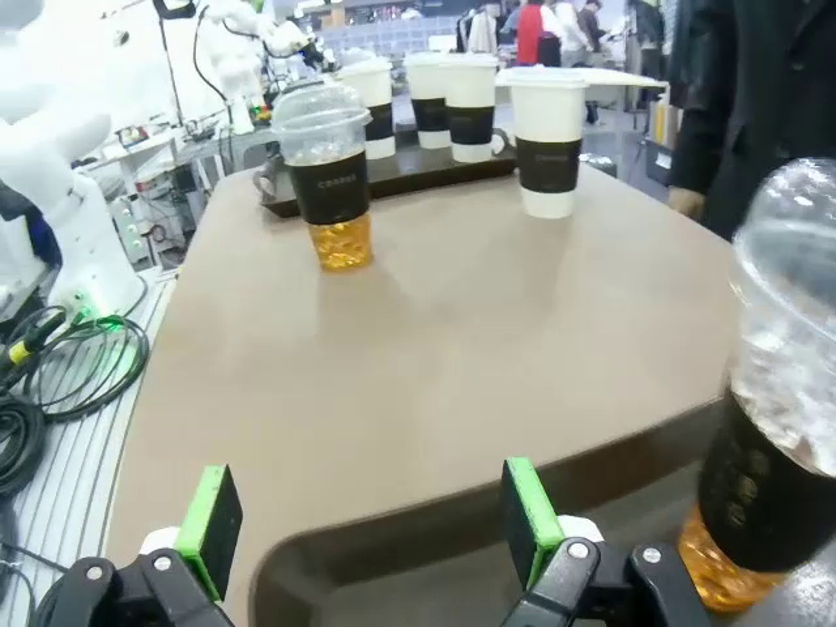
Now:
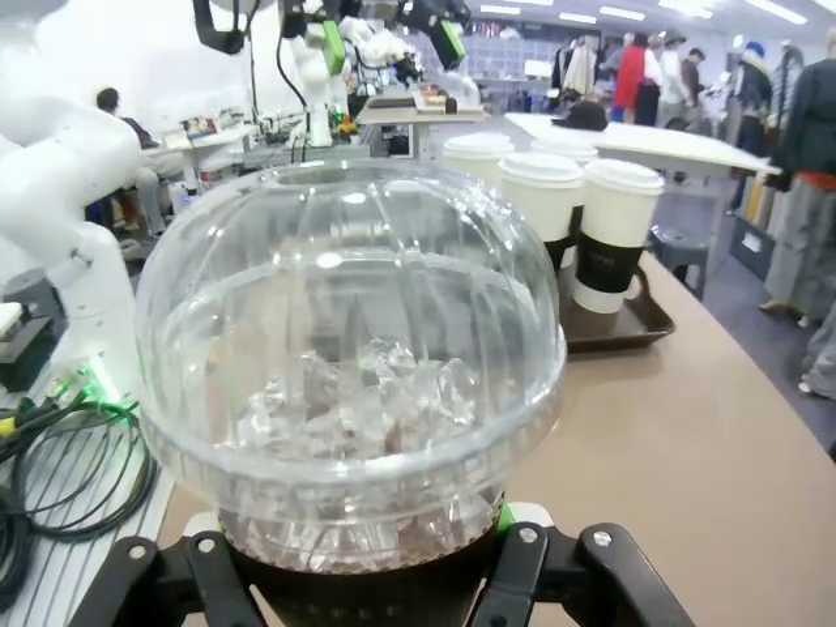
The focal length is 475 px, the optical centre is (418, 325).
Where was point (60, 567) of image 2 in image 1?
[73, 440]
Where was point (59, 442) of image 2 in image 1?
[64, 356]
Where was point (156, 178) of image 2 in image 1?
hidden
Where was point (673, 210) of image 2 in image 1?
[592, 146]
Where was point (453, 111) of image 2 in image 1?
hidden
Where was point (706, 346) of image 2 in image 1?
hidden
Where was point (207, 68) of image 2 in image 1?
[131, 82]
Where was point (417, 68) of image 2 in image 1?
[320, 51]
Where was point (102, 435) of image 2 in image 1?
[100, 344]
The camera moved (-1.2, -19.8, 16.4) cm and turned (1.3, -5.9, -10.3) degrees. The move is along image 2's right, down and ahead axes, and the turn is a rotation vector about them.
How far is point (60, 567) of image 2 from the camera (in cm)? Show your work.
In image 1: (73, 440)
Lens distortion: too large to triangulate
Depth by eye ~ 37.7 cm
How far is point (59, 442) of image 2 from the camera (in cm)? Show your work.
In image 1: (64, 356)
Lens distortion: too large to triangulate
Depth by eye ~ 53.8 cm
